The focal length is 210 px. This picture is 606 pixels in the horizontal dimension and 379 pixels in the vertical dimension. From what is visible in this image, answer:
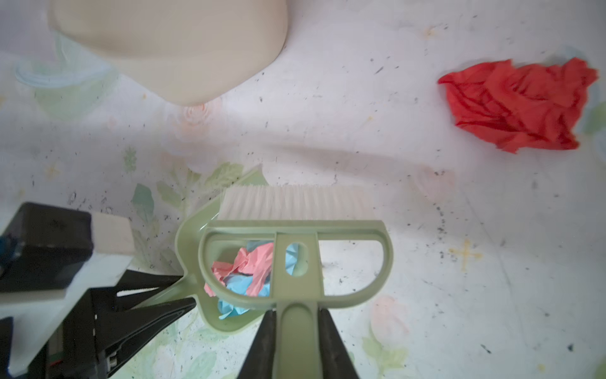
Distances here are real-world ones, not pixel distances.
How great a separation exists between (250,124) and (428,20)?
0.707 ft

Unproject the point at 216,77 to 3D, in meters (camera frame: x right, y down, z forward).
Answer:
(-0.087, -0.126, 0.231)

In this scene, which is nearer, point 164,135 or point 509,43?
point 509,43

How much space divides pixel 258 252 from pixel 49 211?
0.452 ft

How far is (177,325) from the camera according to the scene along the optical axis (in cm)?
24.3

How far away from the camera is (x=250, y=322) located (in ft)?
0.651

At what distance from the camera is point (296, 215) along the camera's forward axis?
11.0 cm

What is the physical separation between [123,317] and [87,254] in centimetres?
8.6

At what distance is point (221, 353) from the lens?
0.229 metres

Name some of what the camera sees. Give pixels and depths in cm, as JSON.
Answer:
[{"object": "brush handle", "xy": [296, 338], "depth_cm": 7.3}]

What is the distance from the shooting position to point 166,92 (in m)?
0.229

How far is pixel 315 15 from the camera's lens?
24.8 cm

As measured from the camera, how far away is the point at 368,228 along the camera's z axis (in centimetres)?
10.5

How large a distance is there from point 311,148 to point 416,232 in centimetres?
13.0

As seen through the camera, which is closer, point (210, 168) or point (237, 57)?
point (237, 57)

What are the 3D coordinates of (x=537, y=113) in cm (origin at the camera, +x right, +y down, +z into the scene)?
(19.7, -6.7, 17.4)

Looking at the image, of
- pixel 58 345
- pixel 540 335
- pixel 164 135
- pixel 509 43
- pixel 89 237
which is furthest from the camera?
pixel 164 135

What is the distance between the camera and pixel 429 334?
19.0cm
